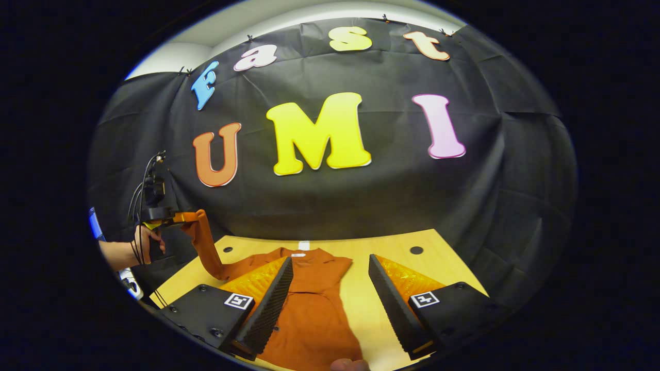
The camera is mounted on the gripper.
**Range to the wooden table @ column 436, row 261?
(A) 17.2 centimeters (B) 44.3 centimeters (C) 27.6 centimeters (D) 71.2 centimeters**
B

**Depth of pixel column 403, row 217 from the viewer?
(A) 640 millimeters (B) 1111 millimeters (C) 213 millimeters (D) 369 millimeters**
A

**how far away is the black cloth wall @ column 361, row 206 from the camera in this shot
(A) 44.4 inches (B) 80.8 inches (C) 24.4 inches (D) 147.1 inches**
C

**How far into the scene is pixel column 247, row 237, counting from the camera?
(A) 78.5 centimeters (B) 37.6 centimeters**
A

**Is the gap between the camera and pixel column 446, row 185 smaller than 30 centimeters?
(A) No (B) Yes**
A

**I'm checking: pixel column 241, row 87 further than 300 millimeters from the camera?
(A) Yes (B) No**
A

